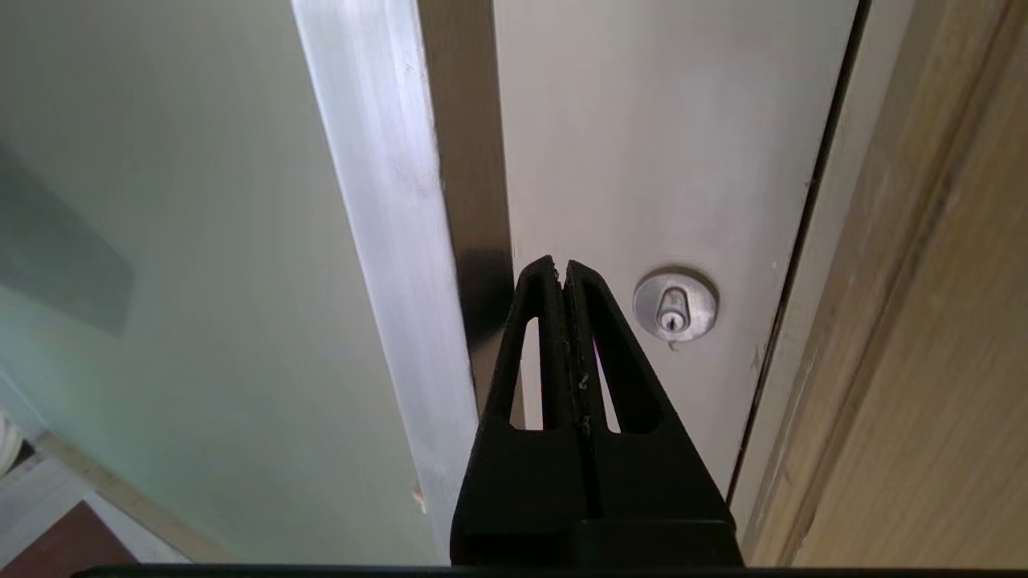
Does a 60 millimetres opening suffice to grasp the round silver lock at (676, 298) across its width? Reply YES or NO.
YES
